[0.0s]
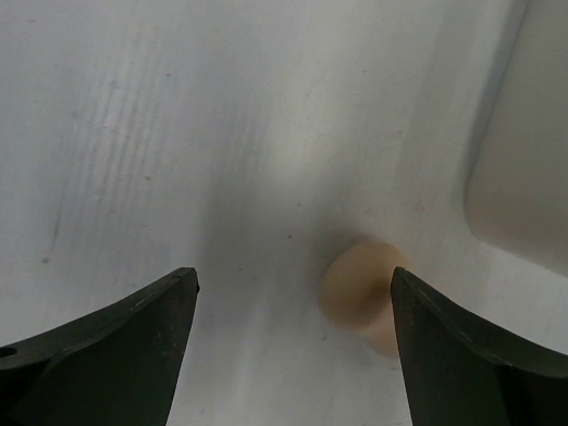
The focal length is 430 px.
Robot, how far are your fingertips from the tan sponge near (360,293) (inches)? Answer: 1.1
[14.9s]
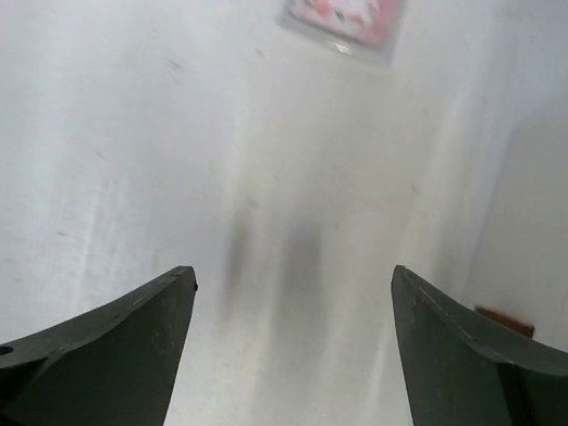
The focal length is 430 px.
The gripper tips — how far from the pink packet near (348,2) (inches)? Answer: 6.8
